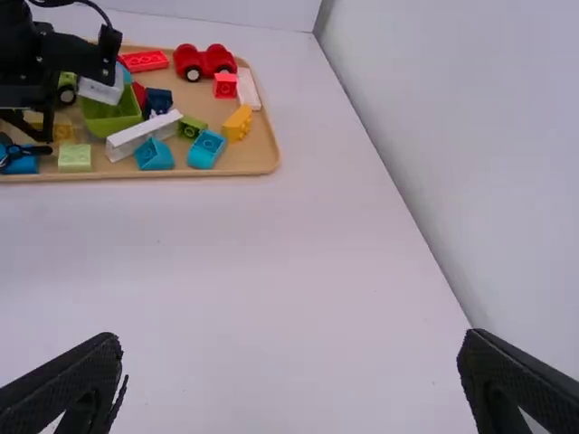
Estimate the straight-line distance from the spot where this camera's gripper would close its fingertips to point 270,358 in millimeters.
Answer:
273

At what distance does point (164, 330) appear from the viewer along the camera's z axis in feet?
1.106

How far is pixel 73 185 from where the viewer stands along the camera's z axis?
0.400m

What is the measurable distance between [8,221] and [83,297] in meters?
0.119

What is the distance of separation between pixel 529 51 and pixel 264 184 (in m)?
0.334

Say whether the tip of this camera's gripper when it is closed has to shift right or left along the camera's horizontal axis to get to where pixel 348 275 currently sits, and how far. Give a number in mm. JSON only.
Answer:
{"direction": "right", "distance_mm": 69}

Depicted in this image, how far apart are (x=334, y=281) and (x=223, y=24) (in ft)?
1.839

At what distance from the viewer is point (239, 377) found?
1.085 ft

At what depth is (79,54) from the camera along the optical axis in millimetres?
348

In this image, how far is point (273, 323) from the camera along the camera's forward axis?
14.54 inches

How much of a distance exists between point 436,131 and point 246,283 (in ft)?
1.111

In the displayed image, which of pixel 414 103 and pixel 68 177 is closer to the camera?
pixel 68 177

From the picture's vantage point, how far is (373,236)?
0.475 m

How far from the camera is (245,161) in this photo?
48.9cm

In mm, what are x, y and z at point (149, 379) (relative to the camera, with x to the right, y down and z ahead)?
(-124, 139, 310)

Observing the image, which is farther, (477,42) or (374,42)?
(374,42)

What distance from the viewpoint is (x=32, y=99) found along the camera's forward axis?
1.124ft

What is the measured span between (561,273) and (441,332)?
13.9 centimetres

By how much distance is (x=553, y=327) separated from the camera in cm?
36.7

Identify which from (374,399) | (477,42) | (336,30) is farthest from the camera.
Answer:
(336,30)

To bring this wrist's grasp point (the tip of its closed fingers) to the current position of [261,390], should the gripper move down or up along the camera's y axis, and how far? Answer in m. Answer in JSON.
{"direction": "down", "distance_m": 0.123}

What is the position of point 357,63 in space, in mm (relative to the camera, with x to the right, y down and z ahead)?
(126, -295, 661)

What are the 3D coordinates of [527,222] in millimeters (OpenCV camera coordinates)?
(261, 2, 386)

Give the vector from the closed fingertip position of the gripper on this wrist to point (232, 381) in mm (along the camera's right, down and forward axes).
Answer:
(-55, 113, 232)

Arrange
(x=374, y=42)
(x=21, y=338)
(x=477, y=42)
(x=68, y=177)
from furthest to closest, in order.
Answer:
(x=374, y=42)
(x=477, y=42)
(x=68, y=177)
(x=21, y=338)

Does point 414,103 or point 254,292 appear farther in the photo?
point 414,103

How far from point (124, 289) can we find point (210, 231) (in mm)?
111
